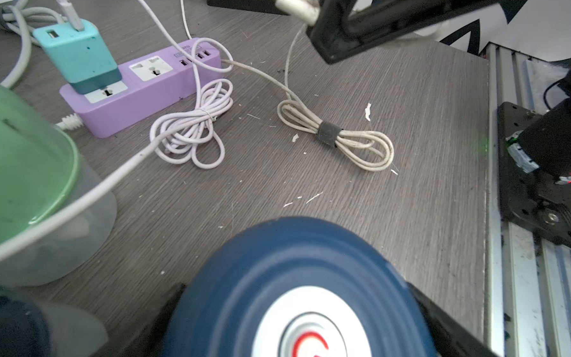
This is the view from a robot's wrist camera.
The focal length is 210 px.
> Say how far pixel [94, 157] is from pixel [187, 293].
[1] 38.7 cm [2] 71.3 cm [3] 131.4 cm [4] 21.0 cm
[4] 21.0 cm
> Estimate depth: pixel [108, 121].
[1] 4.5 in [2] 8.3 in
[2] 8.3 in
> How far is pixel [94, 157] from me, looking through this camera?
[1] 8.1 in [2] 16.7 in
[1] 8.1 in
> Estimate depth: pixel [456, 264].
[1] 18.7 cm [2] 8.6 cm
[1] 18.7 cm
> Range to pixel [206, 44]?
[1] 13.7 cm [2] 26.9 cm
[2] 26.9 cm
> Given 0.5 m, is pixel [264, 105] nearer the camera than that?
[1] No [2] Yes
[2] Yes
